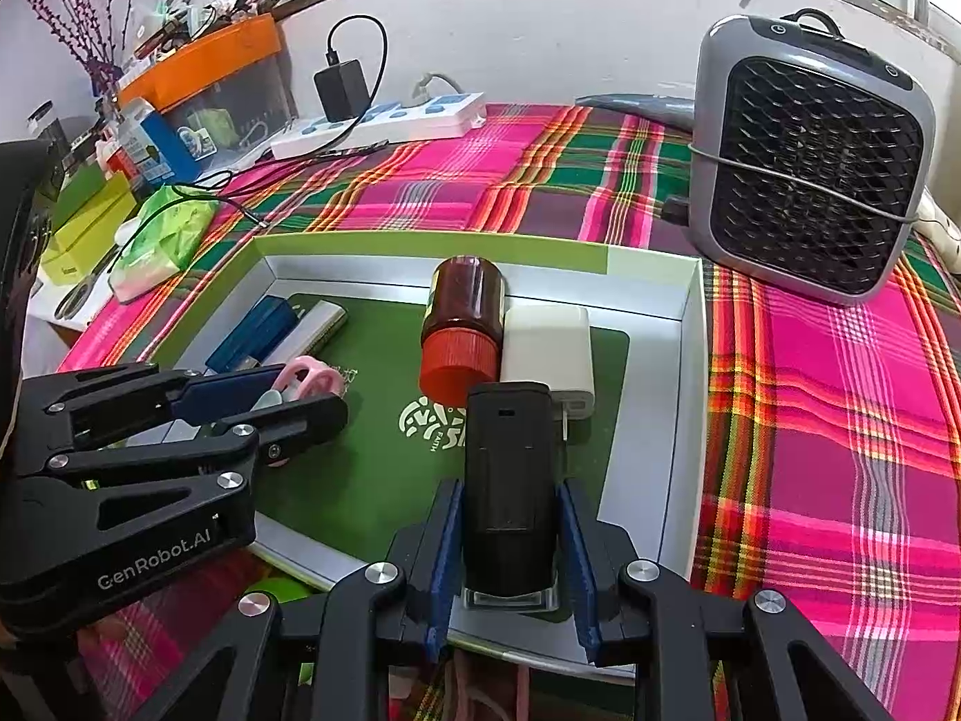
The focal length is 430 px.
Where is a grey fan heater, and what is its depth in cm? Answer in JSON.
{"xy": [794, 103], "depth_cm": 11.1}
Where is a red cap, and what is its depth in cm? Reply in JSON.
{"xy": [457, 359], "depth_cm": 14.0}
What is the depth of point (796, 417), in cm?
14.1
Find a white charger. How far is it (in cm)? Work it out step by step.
Position in the image: (545, 346)
Edges: (501, 364), (592, 364)
Size in pixels = 592 - 501 = 91 px
Physical size ≈ 3.2 cm
Depth = focal length · physical size / size in pixels = 430 · 3.2 / 91 = 15.1 cm
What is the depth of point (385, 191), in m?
0.276
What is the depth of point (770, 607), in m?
0.061
